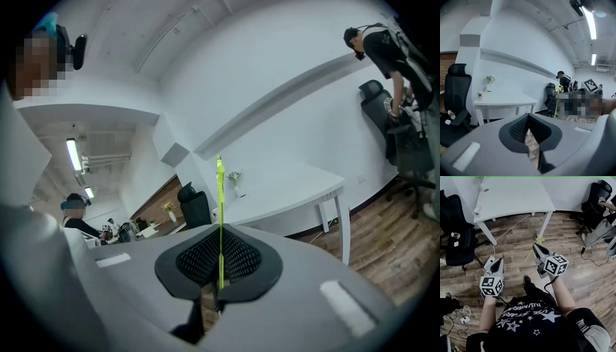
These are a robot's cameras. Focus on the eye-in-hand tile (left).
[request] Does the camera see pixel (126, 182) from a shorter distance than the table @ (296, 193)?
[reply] no
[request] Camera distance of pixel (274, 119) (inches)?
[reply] about 34.3 inches
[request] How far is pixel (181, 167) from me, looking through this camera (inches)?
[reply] about 51.4 inches
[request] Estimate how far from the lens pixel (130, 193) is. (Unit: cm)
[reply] about 292.3 centimetres
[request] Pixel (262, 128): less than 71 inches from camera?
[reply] yes
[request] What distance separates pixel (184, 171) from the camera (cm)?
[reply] about 129.3 centimetres
